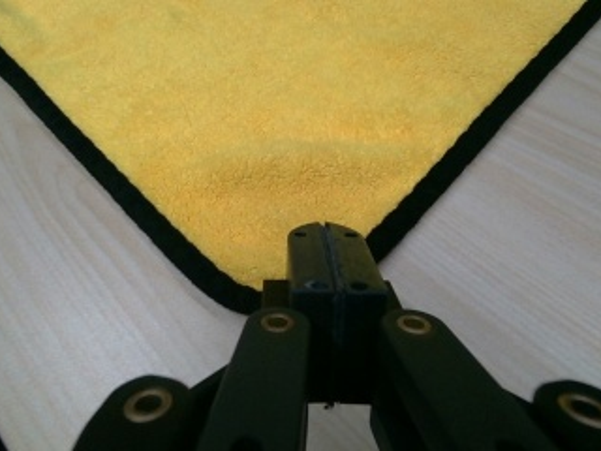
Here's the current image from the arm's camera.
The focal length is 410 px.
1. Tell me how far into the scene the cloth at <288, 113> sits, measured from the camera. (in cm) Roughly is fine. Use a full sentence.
The cloth at <288, 113> lies at roughly 18 cm from the camera.
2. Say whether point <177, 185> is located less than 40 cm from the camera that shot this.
yes
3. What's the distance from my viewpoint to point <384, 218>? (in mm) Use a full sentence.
The camera sees point <384, 218> at a depth of 154 mm.
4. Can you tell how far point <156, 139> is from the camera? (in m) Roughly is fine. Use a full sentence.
The camera is separated from point <156, 139> by 0.18 m.
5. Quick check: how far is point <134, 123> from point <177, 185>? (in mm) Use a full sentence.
The estimated distance from point <177, 185> to point <134, 123> is 43 mm.
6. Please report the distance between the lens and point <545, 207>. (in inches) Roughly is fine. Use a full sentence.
Point <545, 207> sits 6 in from the camera.
